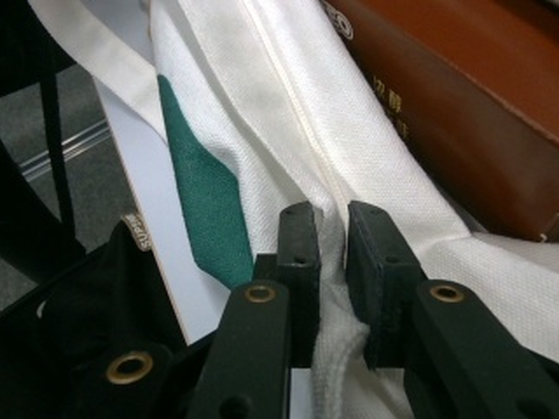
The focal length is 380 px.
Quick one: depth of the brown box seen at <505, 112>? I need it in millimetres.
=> The brown box seen at <505, 112> is at a depth of 74mm.
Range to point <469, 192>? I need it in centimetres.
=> The camera sees point <469, 192> at a depth of 10.8cm.
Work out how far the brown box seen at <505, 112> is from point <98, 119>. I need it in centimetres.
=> The distance of the brown box seen at <505, 112> from point <98, 119> is about 135.7cm.
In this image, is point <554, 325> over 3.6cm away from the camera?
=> yep
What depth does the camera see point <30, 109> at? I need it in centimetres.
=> Along the camera's viewing axis, point <30, 109> is 138.1cm out.
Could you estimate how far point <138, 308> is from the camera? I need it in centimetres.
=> Point <138, 308> sits 23.0cm from the camera.
